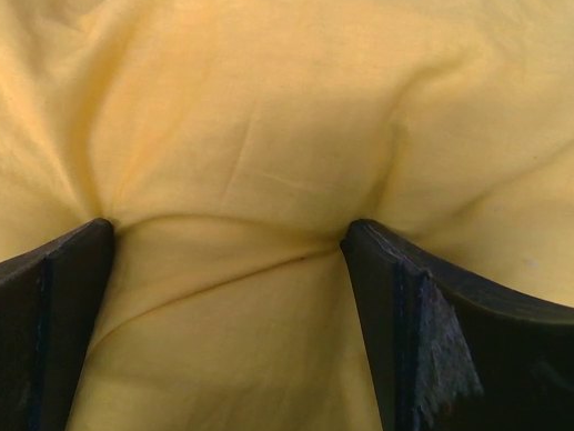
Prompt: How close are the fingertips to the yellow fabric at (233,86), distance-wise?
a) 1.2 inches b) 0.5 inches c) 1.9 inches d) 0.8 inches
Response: c

